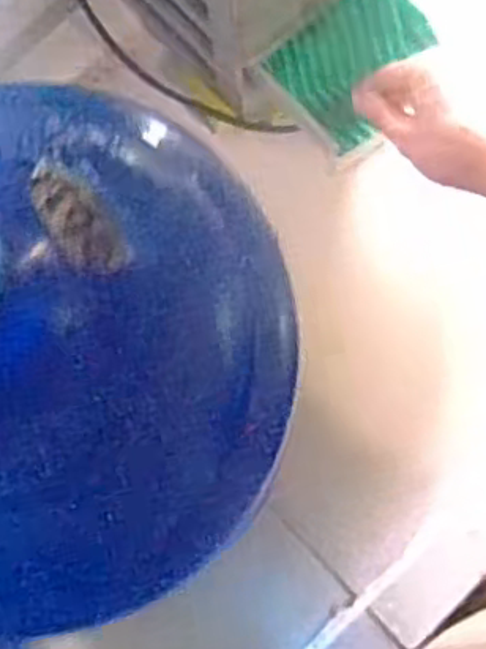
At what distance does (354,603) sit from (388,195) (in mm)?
331

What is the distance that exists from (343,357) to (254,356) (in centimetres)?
42.6

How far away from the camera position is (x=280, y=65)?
2.424ft

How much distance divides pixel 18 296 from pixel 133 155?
3.25 inches

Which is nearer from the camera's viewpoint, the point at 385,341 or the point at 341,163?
the point at 341,163

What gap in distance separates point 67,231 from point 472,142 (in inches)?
10.09

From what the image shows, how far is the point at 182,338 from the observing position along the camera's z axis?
410mm

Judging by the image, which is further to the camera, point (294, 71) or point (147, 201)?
point (294, 71)

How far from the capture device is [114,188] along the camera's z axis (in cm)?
40.7

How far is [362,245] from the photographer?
32.12 inches

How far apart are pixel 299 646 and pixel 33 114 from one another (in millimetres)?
484

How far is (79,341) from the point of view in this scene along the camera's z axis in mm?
407

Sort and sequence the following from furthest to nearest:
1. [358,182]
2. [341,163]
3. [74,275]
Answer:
[358,182] > [341,163] > [74,275]

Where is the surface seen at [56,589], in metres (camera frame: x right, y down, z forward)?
(-0.090, 0.127, 0.459)

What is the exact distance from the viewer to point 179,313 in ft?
1.333

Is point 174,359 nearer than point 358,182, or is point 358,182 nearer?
point 174,359

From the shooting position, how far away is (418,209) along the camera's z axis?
2.563ft

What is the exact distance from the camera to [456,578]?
72.3 cm

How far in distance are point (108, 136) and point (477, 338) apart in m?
0.438

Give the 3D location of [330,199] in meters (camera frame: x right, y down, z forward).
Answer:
(0.076, -0.109, 0.821)

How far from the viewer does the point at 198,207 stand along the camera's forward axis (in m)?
0.426

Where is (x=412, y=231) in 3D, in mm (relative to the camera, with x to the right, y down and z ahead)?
(141, -78, 789)

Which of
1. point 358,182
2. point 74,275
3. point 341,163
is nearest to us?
point 74,275
